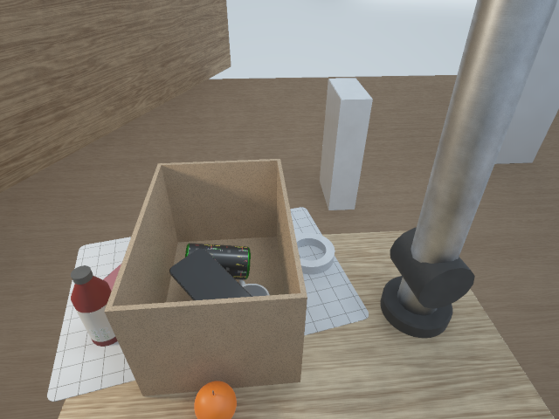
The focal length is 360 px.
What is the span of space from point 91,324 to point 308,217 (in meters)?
0.563

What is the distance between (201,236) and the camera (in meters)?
0.875

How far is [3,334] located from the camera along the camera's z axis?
5.521 feet

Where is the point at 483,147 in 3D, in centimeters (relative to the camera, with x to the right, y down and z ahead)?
(26.4, -8.0, 46.2)

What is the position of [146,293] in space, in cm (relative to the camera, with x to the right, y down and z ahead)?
(-22.6, 14.3, 60.4)

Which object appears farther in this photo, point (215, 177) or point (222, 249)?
point (215, 177)

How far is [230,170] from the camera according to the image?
0.773 meters

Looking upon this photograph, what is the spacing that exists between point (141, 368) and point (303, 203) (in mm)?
2061

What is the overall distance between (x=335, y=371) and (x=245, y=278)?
23.2cm

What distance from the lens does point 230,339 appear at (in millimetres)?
512

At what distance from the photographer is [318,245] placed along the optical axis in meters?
0.866

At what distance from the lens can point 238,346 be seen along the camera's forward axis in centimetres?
52.5

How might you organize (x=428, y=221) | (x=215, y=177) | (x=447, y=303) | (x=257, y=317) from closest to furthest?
(x=257, y=317) → (x=428, y=221) → (x=447, y=303) → (x=215, y=177)

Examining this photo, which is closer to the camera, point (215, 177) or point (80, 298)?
point (80, 298)

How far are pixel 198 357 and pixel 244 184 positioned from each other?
1.265 ft

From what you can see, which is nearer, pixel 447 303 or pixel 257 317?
pixel 257 317

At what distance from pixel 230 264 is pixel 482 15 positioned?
529 millimetres

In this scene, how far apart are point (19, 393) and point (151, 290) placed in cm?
132.9

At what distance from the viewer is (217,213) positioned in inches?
32.99

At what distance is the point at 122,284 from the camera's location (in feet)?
1.638

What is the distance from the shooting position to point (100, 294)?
0.599m

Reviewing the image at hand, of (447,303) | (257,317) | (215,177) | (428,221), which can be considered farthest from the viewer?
(215,177)

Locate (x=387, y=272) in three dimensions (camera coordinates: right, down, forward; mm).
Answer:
(244, 143, 809)
